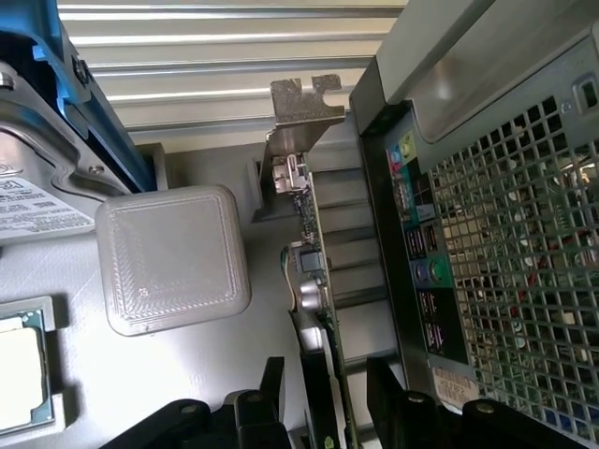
* **true distance the point at 38,44 to the gpu at pixel 316,271:** 10.5 cm
* **true distance the point at 276,214 to the point at 414,341:** 10.9 cm
* **true distance the point at 180,127 to the point at 191,236:** 17.4 cm
* **true distance the point at 503,92 to the point at 199,40:** 19.0 cm
